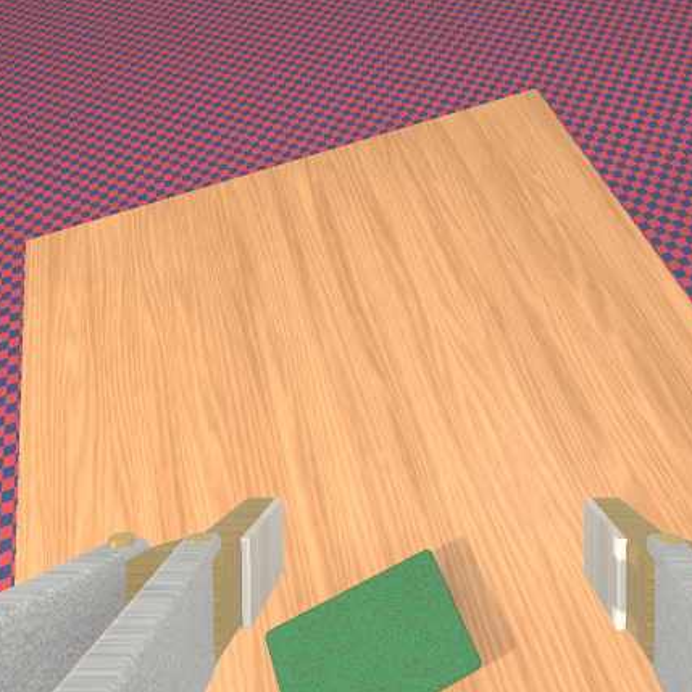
Lining my fingers up with the sponge takes a sideways move of 3.4 cm left.
Lining my fingers up with pixel (133,389) takes a sideways move of 24.8 cm left.
Lining my fingers up with pixel (404,592) takes a sideways move of 1.8 cm left.
Lining my fingers up with pixel (300,463) takes a sideways move of 9.9 cm left.
To be level with the sponge, the gripper must still advance 19.3 cm.
The gripper's remaining advance to be level with pixel (133,389) is 32.5 cm.
The forward distance from the fingertips along the approach axis to pixel (300,463) is 28.2 cm.
Looking down the gripper's axis, the fingertips are behind pixel (404,592) by 20.6 cm.
